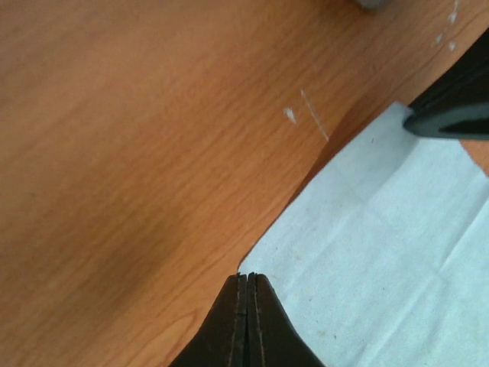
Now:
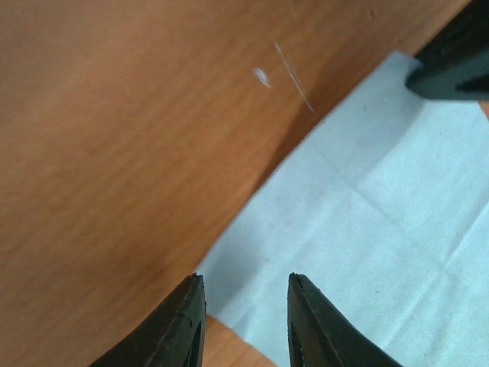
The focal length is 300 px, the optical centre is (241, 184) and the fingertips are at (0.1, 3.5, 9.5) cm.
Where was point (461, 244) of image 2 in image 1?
[451, 253]
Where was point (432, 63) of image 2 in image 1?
[421, 112]
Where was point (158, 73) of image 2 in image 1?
[211, 111]
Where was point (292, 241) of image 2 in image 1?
[317, 244]
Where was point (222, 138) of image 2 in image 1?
[260, 161]
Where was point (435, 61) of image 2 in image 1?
[422, 111]
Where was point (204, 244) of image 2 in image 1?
[246, 244]
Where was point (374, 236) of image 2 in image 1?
[382, 243]
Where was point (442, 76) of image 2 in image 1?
[429, 121]
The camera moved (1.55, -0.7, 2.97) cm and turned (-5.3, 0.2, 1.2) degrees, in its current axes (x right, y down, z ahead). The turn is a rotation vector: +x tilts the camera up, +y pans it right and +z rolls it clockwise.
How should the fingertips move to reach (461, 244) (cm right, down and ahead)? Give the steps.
Same point in image 1: (451, 253)
Lens distortion: small
Corrected for the turn = (451, 253) rotated by (5.3, -0.2, -1.2) degrees = (447, 220)
Shift in y = 220 - 244 = -24 px
Pixels from centre = 220 - 184 = 36 px
Depth = (focal length * move down - pixels from centre * move ahead) / shift = (300 * (-0.7) - 36 * 2.97) / (-24) = (-210 - 106.92) / (-24) = -316.92 / (-24) = 13.2 cm
Right of the camera = (x - centre x) * depth / focal length = (461 - 241) * 13.2 / 300 = 9.7 cm
Down from the camera = (y - centre y) * depth / focal length = (244 - 184) * 13.2 / 300 = 2.6 cm
Offset = (right, down, depth) - fingertips = (9.7, 2.6, 13.2) - (0.1, 3.5, 9.5) = (9.6, -0.9, 3.7) cm
If I closed now, would that point be between the fingertips? no
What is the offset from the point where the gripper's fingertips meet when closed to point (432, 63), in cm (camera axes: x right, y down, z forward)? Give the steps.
Same point in image 1: (421, 112)
Lens distortion: small, but there's too little parallax to triangulate reliably
Depth by eye: about 9.8 cm
Right of the camera = (x - centre x) * depth / focal length = (432 - 241) * 9.8 / 300 = 6.2 cm
Down from the camera = (y - centre y) * depth / focal length = (63 - 184) * 9.8 / 300 = -4.0 cm
Offset = (right, down, depth) - fingertips = (6.2, -4.0, 9.8) - (0.1, 3.5, 9.5) = (6.1, -7.5, 0.3) cm
If I closed now, would that point be between the fingertips? no
